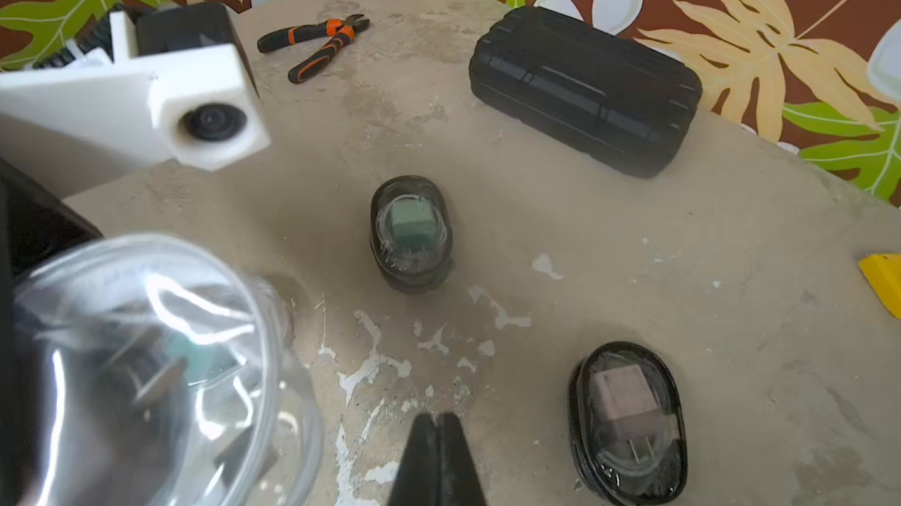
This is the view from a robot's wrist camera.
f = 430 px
How wide should I open the fingers to get around the teal plug at (409, 233)?
A) 14 millimetres
B) 8 millimetres
C) 45 millimetres
D) 25 millimetres

C)

The teal plug at (409, 233) — depth?
A) 204 millimetres
B) 55 millimetres
C) 393 millimetres
D) 106 millimetres

C)

What depth would a depth sensor at the camera report for the pink plug at (625, 423)?
A) 115 millimetres
B) 189 millimetres
C) 310 millimetres
D) 510 millimetres

C)

